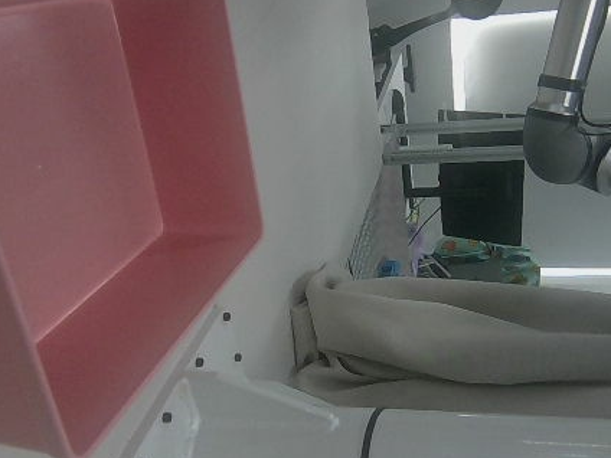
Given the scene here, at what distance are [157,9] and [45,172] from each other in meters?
0.174

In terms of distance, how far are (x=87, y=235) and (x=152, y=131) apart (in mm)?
127

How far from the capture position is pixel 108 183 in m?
0.570

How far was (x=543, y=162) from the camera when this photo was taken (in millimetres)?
1239

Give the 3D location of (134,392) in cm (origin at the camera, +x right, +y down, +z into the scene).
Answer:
(-10.5, 10.1, 41.4)

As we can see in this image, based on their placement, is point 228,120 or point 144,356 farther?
point 228,120

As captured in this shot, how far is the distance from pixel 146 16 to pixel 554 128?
2.786 feet

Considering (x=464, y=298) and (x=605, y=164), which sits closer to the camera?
(x=464, y=298)

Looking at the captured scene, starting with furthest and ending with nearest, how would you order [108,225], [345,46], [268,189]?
[345,46]
[268,189]
[108,225]

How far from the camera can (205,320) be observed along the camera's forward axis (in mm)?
737

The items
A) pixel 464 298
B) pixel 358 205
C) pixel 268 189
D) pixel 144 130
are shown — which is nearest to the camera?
pixel 144 130

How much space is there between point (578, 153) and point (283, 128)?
1.873ft

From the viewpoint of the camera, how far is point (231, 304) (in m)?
0.811

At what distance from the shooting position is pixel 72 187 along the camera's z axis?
1.718 feet

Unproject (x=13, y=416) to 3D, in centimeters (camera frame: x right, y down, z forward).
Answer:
(-15.4, 10.0, 35.7)

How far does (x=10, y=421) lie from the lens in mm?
360

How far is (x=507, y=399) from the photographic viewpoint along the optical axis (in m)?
0.951

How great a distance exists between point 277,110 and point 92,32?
1.503 ft

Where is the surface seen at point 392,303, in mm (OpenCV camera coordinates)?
(130, 111, 981)

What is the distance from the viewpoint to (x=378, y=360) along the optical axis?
101.5 cm

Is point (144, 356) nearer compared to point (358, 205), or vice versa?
point (144, 356)

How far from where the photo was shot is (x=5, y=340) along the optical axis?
1.095ft

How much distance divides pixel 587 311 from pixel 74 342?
2.607 feet
